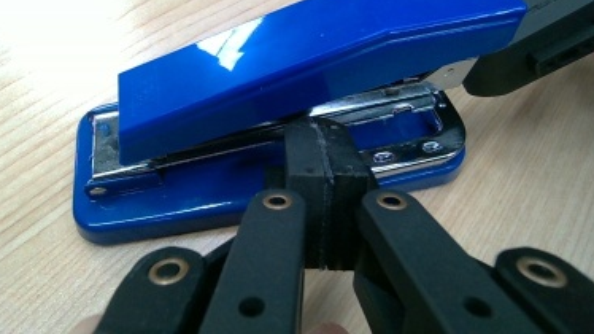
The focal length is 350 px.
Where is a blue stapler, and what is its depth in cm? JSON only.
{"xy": [335, 59], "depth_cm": 8.3}
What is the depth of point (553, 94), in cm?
15.4
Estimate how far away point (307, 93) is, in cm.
8.3
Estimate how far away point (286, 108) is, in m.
0.085
